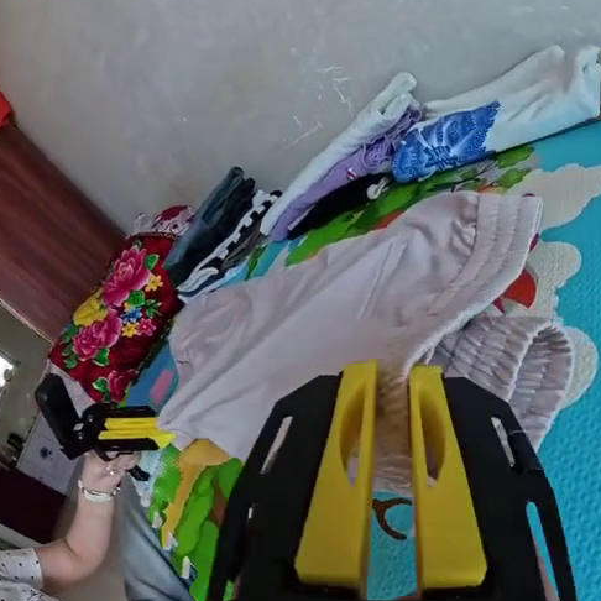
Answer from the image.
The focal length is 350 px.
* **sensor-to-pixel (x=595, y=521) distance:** 11 centimeters.
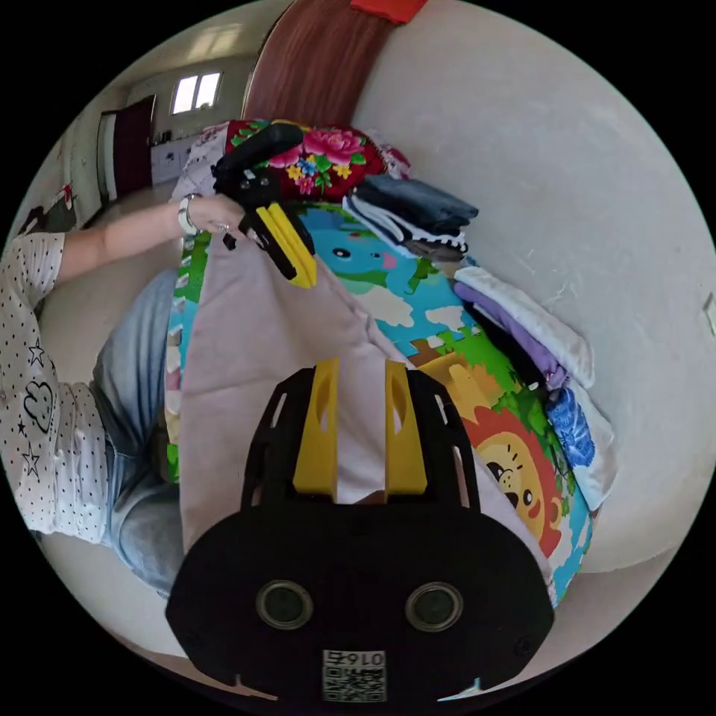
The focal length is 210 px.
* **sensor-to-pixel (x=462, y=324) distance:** 46 centimeters.
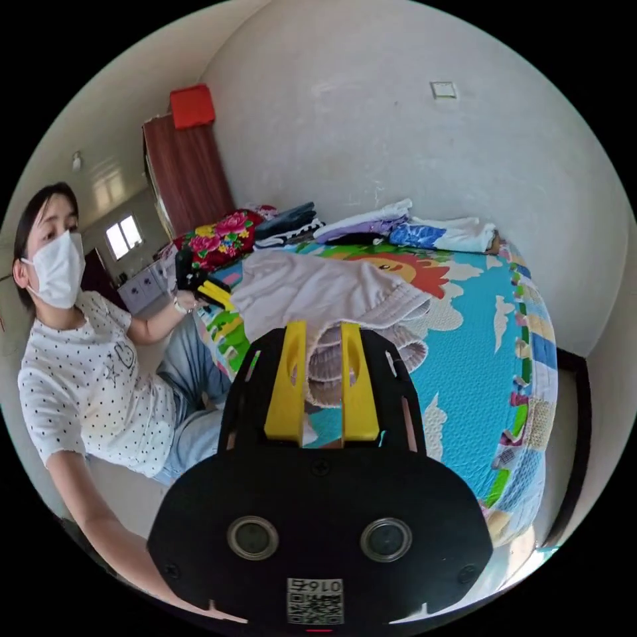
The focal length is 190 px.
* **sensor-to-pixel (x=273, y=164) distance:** 111 centimeters.
